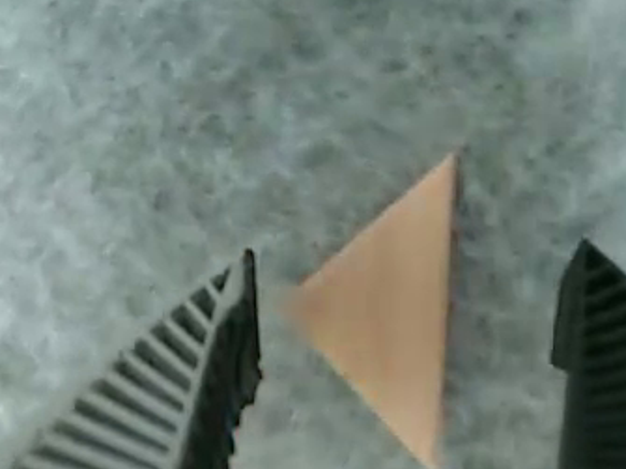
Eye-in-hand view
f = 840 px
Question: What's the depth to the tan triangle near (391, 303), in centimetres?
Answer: 13.0

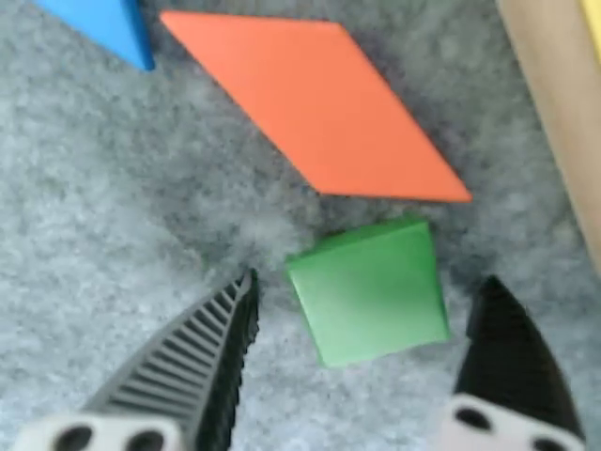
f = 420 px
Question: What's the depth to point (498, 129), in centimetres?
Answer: 9.9

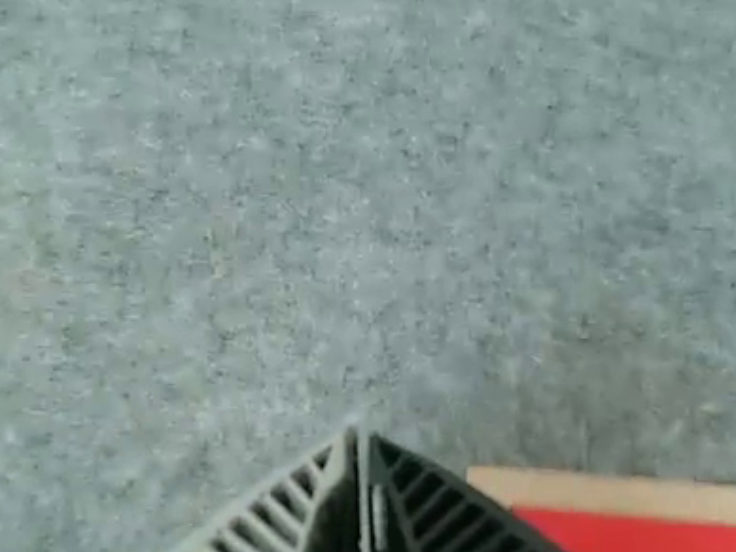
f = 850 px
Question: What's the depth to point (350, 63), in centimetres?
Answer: 27.5

